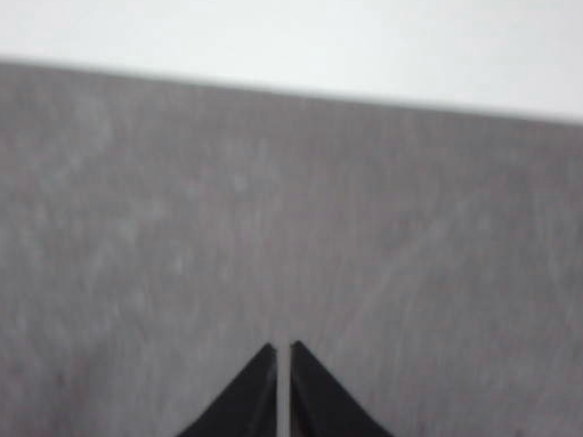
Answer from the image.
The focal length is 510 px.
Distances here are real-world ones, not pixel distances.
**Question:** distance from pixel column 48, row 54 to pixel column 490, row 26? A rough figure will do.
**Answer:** ~0.58 m

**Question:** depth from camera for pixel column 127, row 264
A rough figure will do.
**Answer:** 0.37 m from the camera.

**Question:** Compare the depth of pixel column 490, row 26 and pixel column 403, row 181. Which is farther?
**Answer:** Probably pixel column 490, row 26.

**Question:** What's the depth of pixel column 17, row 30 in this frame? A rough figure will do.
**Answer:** Estimated at 0.70 m.

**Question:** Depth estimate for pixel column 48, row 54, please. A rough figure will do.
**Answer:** That's 0.71 m.

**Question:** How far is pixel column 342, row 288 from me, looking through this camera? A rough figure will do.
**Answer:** Pixel column 342, row 288 sits about 0.38 m away.

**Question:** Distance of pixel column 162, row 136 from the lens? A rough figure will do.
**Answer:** Roughly 0.55 m from the viewpoint.

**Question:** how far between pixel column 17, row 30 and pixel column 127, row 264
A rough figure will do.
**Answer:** approx 0.50 m

